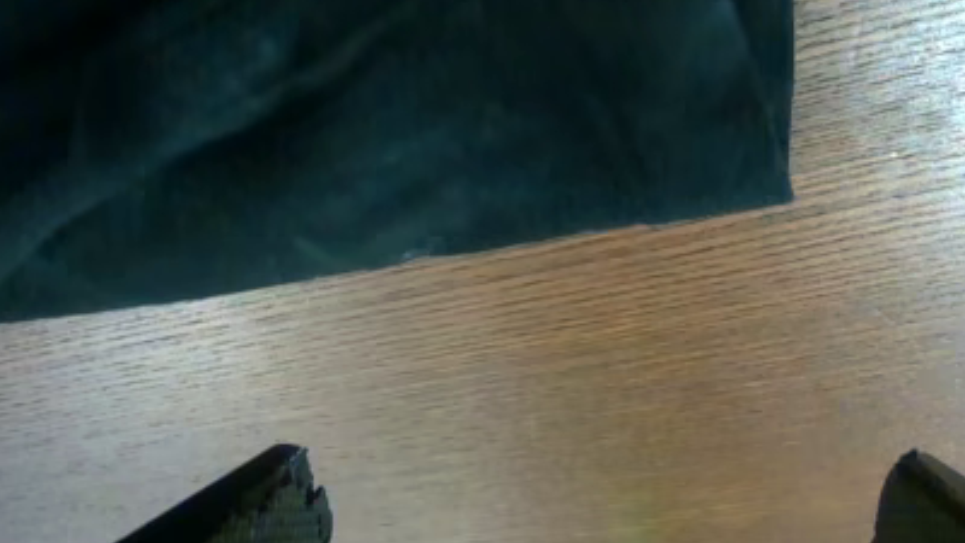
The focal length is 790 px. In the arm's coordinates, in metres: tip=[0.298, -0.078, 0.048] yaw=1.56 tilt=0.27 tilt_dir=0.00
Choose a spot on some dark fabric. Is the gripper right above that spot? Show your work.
Dark fabric: at (295, 25)
Where the gripper would land: (601, 226)
Offset right in the image ≈ -0.043 m
Offset up in the image ≈ 0.037 m
Image right, in the arm's axes = (cos(yaw), sin(yaw)) = (cos(1.56), sin(1.56)) = (0.011, 1.000)
Image up, in the arm's axes = (-sin(yaw), cos(yaw)) = (-1.000, 0.011)
Move = offset right · image right + offset up · image up = -0.043 · (0.011, 1.000) + 0.037 · (-1.000, 0.011) = (-0.037, -0.043) m
Goal = tip + move = (0.298, -0.078) + (-0.037, -0.043) = (0.261, -0.121) m
Distance to move = √((-0.037)² + (-0.043)²) = 0.057 m
Lined up (within 0.02 m)? 0.057 ≥ 0.02, so no
